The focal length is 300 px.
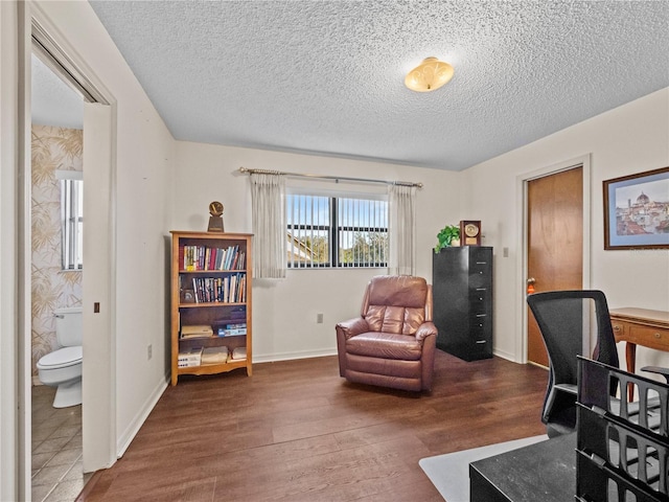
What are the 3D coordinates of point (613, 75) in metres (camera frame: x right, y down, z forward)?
(1.94, -1.22, 2.09)

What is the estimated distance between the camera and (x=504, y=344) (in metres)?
3.68

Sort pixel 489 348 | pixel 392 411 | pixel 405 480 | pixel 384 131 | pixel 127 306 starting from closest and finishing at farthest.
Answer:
pixel 405 480 → pixel 127 306 → pixel 392 411 → pixel 384 131 → pixel 489 348

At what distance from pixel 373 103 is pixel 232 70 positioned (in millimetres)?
1104

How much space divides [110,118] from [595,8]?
2.69 meters

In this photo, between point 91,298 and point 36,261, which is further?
point 36,261

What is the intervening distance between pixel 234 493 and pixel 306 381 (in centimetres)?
142

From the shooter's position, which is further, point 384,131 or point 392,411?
point 384,131

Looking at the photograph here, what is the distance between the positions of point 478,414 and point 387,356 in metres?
0.79

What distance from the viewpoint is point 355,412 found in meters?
2.33

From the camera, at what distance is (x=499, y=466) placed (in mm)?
634

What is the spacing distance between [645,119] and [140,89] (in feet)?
12.8

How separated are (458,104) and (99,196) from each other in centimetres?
266

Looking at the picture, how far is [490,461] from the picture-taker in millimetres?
652

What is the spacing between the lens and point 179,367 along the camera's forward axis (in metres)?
2.87

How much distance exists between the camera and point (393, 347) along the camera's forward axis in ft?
8.59

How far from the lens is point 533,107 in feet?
8.34

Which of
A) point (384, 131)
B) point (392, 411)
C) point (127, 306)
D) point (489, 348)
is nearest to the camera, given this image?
point (127, 306)

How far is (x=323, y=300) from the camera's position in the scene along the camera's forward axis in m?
3.77

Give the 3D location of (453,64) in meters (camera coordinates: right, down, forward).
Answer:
(0.78, -1.22, 1.97)

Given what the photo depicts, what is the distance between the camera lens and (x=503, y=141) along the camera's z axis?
3326 millimetres

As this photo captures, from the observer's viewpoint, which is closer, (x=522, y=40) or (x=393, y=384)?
(x=522, y=40)

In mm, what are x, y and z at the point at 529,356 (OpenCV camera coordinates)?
(2248, 1211, 3465)
